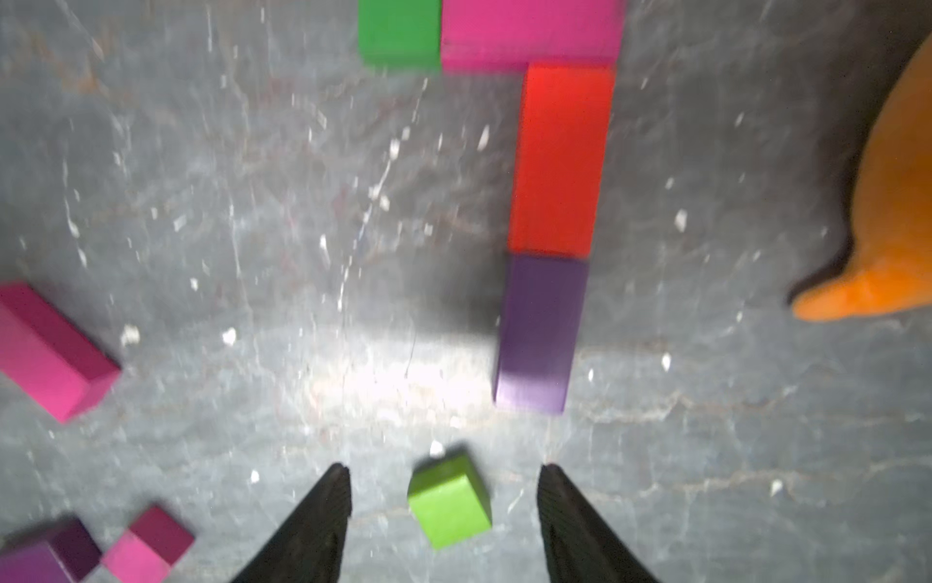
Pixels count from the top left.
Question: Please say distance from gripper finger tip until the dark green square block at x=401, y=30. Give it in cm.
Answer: about 13.7 centimeters

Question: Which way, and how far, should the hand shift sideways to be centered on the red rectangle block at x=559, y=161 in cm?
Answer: 3.8 centimeters right

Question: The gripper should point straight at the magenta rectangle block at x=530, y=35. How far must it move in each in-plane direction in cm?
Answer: 2.6 centimeters right, then 11.1 centimeters up

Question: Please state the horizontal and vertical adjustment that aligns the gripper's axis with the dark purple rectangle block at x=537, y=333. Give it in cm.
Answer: 3.3 centimeters right, then 1.5 centimeters up

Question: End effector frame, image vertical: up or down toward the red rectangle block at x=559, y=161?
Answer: up

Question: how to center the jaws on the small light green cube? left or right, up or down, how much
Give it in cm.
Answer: 0.2 centimeters left, then 5.9 centimeters down

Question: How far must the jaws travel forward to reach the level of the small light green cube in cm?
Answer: about 3.2 centimeters

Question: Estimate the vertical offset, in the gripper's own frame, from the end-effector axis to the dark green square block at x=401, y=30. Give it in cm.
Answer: 11.3 centimeters up

